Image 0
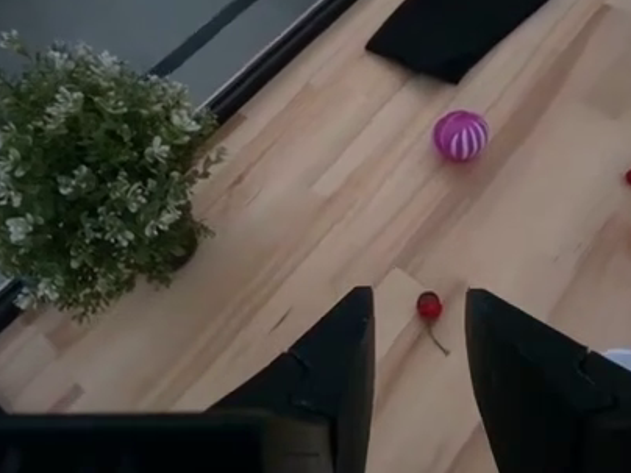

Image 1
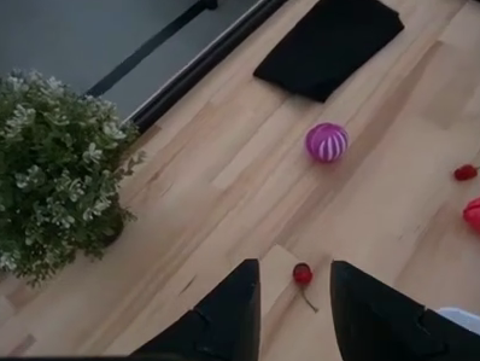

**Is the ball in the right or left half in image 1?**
right

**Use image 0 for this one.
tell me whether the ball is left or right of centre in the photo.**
right

